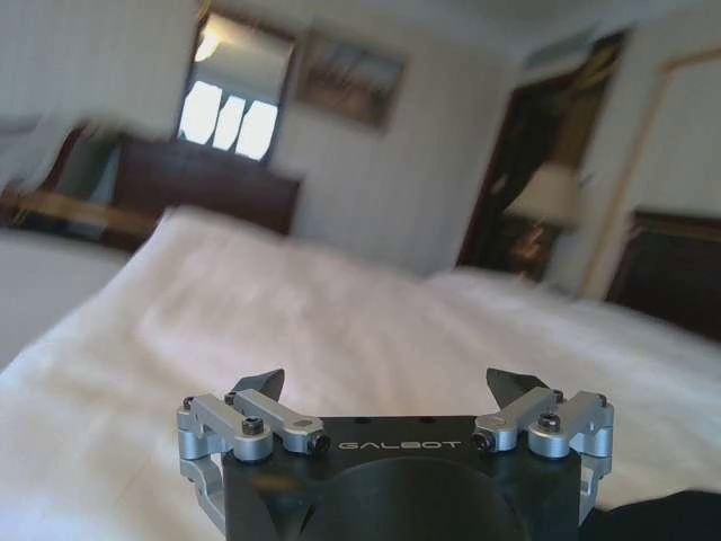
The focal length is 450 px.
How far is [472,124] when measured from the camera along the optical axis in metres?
3.791

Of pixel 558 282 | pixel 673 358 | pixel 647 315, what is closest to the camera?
pixel 673 358

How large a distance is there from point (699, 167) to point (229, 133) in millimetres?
2898

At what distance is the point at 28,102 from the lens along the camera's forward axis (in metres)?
2.942

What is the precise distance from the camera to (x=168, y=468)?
0.315 meters

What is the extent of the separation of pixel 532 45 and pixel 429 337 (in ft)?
11.957

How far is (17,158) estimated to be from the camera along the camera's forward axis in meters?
2.596

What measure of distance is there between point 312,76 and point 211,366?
129.98 inches

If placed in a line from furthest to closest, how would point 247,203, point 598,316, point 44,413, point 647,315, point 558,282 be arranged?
1. point 247,203
2. point 558,282
3. point 647,315
4. point 598,316
5. point 44,413

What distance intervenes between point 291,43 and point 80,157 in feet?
5.428

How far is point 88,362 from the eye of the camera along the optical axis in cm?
42.2

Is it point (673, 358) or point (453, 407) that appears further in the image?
point (673, 358)

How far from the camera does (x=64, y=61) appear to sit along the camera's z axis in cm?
294.2

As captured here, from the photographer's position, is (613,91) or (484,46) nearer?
(613,91)

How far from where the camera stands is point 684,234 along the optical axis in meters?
1.995

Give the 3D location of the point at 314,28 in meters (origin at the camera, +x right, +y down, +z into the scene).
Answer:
(-0.362, -1.850, 3.288)

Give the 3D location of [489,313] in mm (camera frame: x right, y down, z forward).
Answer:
(359, 106, 1265)

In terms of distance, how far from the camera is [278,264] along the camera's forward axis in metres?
1.089

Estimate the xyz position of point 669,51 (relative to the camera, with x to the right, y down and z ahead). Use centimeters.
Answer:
(164.7, -121.4, 237.0)

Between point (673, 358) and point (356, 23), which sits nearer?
point (673, 358)

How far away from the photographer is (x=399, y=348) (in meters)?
0.736

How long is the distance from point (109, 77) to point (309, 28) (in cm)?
144.6

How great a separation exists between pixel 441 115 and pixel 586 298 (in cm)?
198.9
